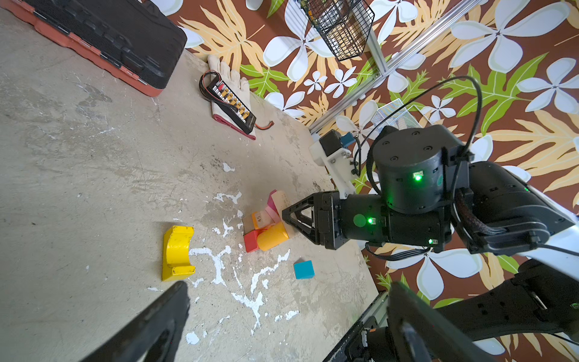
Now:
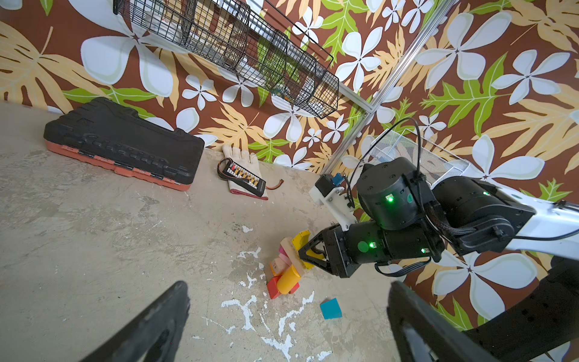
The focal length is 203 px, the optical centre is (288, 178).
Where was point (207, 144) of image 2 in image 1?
[189, 44]
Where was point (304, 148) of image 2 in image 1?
[302, 93]
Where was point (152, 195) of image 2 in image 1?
[101, 87]
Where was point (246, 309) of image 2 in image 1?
[218, 260]
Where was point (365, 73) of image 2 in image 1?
[397, 24]
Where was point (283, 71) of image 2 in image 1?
out of view
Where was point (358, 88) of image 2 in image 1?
[382, 40]
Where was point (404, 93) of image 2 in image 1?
[425, 64]
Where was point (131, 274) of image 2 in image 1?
[58, 194]
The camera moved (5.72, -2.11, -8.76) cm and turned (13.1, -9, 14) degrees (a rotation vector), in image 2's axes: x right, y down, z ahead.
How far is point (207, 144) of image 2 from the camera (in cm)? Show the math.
In image 1: (189, 44)
Lens distortion: small, but non-square pixels can throw off triangulation
Estimated depth ≈ 73.1 cm
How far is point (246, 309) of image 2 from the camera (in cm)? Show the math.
In image 1: (218, 260)
Lens distortion: small, but non-square pixels can throw off triangulation
Estimated depth ≈ 37.8 cm
